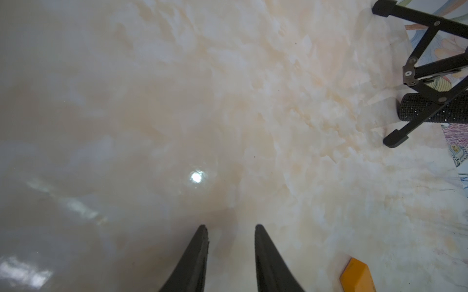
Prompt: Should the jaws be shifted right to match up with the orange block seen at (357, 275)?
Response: Yes.

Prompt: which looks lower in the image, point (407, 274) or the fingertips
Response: Point (407, 274).

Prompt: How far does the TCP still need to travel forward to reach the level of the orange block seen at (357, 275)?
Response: Approx. 2.2 centimetres.

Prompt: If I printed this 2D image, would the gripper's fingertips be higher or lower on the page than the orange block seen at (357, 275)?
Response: Higher.

